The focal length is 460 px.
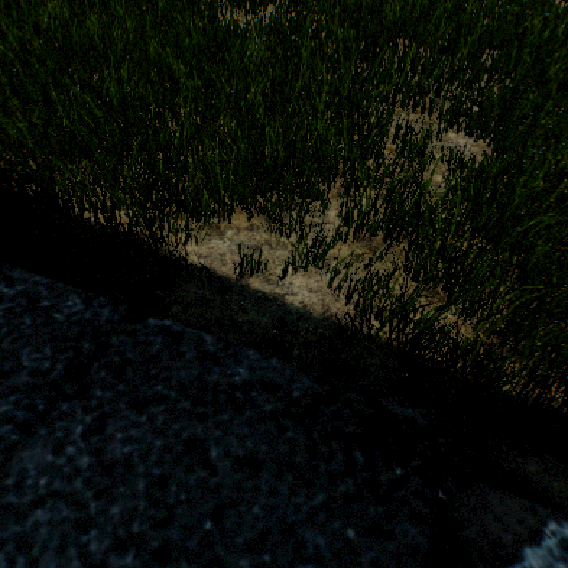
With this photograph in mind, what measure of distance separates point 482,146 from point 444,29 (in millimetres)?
2526

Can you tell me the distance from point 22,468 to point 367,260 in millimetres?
2995

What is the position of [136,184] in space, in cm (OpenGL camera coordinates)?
(-139, 92, -439)

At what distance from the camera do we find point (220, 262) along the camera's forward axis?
155 inches

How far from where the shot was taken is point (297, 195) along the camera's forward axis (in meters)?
4.61

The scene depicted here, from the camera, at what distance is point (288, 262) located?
363cm

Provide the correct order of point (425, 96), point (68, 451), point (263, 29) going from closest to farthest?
point (68, 451) → point (425, 96) → point (263, 29)

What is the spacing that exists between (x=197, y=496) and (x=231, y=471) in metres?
0.18

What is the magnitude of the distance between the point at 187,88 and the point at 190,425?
472cm

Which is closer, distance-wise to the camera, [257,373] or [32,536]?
[32,536]

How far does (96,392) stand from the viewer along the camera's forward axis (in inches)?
88.9

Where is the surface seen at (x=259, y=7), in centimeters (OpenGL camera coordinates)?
(-44, 483, -845)

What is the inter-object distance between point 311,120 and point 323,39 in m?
1.89

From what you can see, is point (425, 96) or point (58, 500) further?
point (425, 96)

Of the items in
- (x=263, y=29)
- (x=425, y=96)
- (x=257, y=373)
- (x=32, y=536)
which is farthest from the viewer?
(x=263, y=29)

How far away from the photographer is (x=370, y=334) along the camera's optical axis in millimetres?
3366

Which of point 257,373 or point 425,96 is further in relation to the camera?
point 425,96

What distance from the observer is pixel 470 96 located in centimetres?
633

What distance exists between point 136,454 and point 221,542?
0.55 metres

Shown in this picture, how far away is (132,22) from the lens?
7.25m

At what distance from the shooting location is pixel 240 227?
4282 mm

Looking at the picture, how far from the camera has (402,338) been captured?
3277 millimetres

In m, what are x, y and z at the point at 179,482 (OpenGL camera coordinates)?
(-0.46, -0.87, -1.98)
